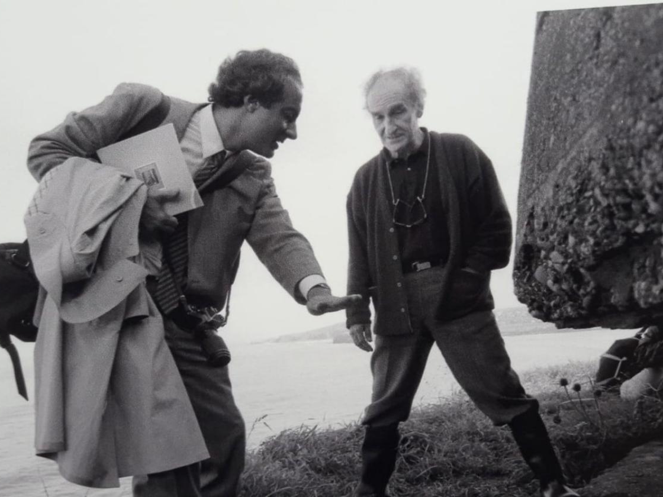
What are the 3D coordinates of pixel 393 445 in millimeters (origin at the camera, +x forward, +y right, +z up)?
(2289, 211, -671)

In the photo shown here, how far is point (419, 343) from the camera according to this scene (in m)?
2.26

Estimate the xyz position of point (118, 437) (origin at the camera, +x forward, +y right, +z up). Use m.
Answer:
(1.48, -0.47, -0.41)

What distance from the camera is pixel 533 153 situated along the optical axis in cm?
164

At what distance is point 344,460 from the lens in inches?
109

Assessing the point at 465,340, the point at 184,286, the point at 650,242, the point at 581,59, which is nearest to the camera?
the point at 650,242

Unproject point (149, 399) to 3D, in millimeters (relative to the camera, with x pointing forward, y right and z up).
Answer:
(1462, -395, -327)

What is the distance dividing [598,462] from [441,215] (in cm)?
110

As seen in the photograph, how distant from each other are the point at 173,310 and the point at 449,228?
939 mm

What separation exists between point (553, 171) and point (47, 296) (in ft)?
3.82

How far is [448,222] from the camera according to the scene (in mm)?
2171

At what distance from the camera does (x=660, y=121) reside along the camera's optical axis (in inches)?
45.8

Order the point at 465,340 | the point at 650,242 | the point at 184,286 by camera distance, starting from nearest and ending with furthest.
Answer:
1. the point at 650,242
2. the point at 184,286
3. the point at 465,340

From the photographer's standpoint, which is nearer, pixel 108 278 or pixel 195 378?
pixel 108 278

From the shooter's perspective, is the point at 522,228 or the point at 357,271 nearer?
the point at 522,228

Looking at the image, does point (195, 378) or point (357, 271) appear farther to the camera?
point (357, 271)

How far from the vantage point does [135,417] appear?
1467 millimetres

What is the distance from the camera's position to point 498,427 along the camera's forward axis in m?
2.93

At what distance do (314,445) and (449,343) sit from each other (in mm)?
1068

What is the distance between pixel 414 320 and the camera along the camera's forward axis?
7.35ft

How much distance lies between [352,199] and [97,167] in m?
1.10

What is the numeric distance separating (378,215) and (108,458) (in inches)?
47.8

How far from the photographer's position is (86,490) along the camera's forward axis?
241cm
